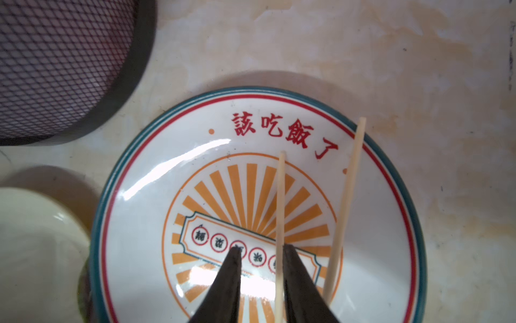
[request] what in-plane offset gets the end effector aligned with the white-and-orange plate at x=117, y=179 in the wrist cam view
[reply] left: 9.3 cm; up: 2.5 cm
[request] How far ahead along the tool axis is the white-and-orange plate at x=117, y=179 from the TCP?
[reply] 3.5 cm
